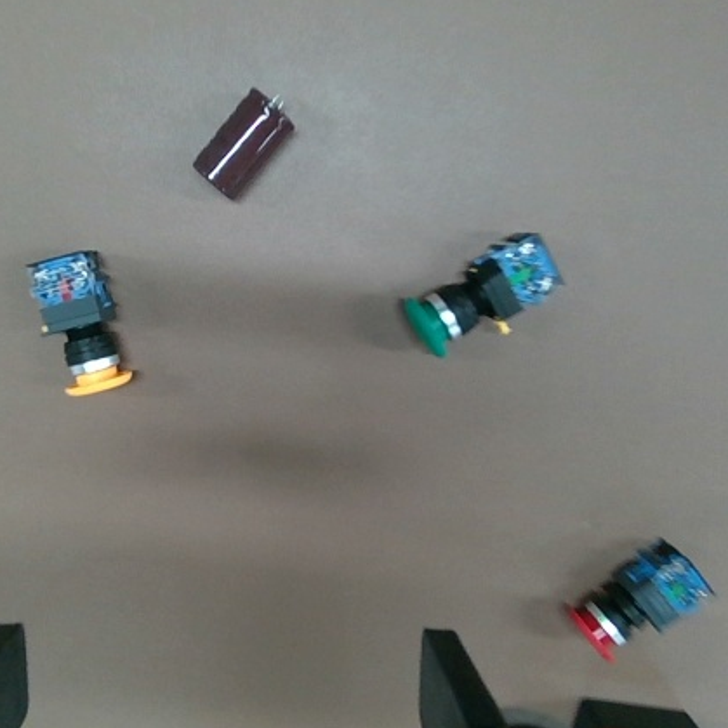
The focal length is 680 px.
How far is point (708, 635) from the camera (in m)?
0.440
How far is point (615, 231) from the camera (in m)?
0.372
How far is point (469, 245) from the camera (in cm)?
37.8
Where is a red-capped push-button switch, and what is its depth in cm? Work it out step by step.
Position in the image: (638, 598)
Edges: (589, 640), (691, 561)
Apparent size = √((691 − 589)² + (640 − 561)²) = 129 px
True size ≈ 7.7 cm
Distance = focal length × true size ÷ apparent size = 680 × 7.7 ÷ 129 = 40.6 cm
